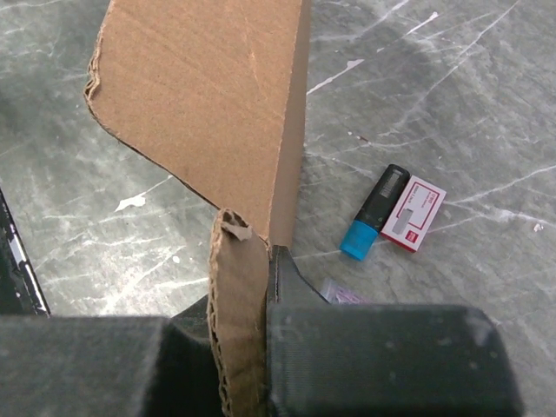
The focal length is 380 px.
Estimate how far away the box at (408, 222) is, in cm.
38.6
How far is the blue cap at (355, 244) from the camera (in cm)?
35.9
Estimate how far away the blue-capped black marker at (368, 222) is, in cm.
39.1
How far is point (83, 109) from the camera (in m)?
0.45
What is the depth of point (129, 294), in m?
0.38
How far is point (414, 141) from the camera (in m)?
0.41
